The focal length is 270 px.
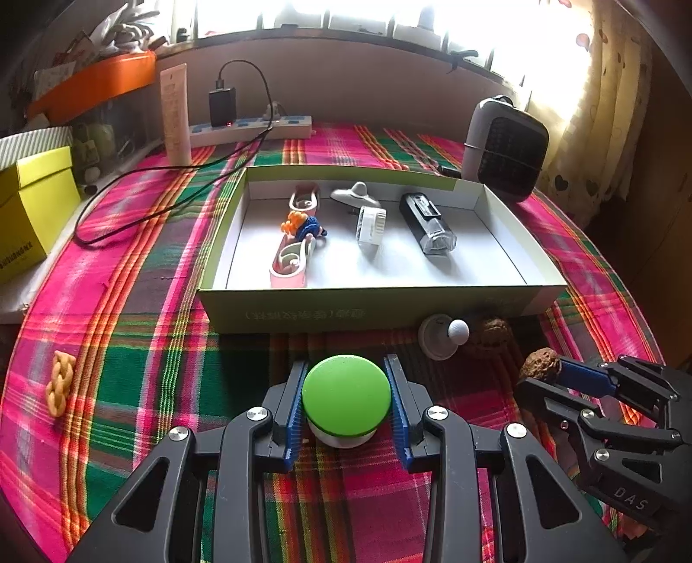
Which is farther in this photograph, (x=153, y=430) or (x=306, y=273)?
(x=306, y=273)

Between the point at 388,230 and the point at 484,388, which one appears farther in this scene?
the point at 388,230

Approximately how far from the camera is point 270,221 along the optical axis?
205mm

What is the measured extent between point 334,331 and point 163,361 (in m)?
0.10

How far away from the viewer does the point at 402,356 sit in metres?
0.14

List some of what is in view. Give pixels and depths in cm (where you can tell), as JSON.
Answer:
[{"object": "open box", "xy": [376, 309], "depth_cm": 13.4}, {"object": "tube", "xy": [175, 114], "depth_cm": 22.4}, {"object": "power strip", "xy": [251, 127], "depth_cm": 33.8}, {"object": "white cap", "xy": [370, 225], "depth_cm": 18.1}, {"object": "green-topped white round knob", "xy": [346, 392], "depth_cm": 9.3}, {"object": "yellow box", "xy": [30, 208]}]

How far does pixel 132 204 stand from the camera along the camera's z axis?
0.22 metres

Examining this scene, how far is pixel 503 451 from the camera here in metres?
0.06

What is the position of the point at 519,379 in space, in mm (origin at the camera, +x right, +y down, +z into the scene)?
(104, 51, 129)

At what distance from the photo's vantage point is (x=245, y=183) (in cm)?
20.2

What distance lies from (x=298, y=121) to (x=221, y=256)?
0.33m

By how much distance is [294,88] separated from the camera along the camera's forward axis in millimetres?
421

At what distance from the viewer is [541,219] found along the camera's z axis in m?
0.30

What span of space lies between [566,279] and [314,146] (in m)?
0.37

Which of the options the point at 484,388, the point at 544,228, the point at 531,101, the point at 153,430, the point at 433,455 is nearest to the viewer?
the point at 433,455

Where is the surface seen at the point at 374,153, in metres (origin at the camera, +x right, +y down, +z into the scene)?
(0.042, -0.204, 0.349)

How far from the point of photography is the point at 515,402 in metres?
0.13

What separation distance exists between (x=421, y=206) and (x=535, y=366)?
153 millimetres
